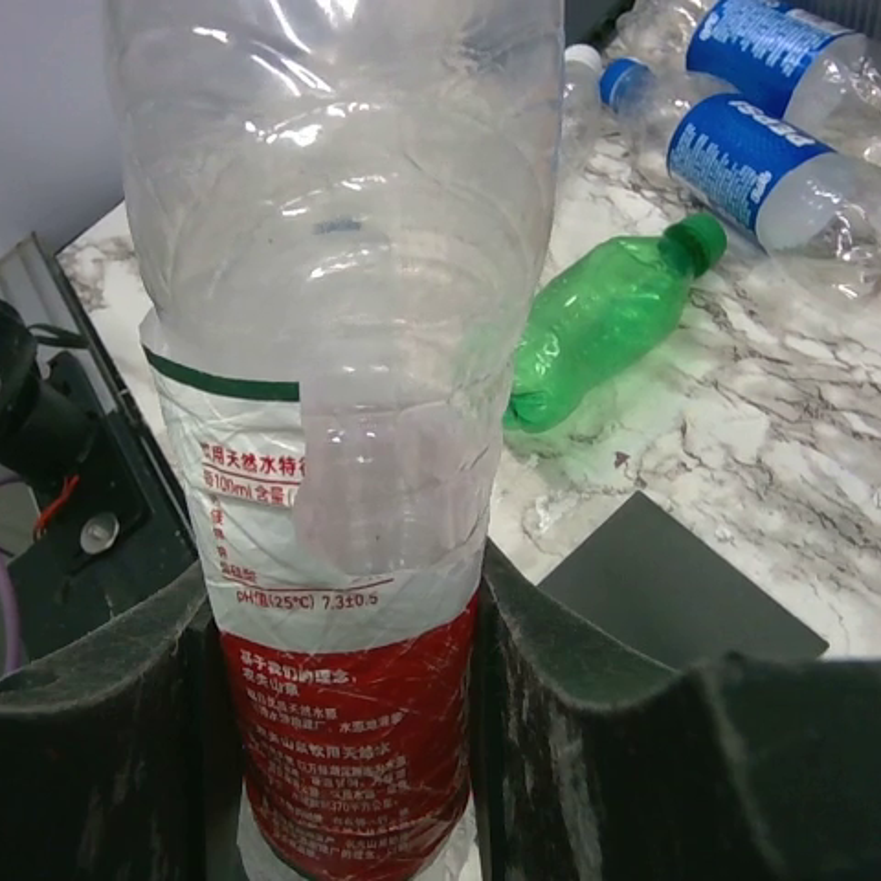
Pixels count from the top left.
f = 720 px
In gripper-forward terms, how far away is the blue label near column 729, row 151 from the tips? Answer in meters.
0.271

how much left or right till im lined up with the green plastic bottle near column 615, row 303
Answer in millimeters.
115 right

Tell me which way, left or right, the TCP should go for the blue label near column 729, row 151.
right

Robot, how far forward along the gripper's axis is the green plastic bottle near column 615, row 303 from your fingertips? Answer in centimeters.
19.8

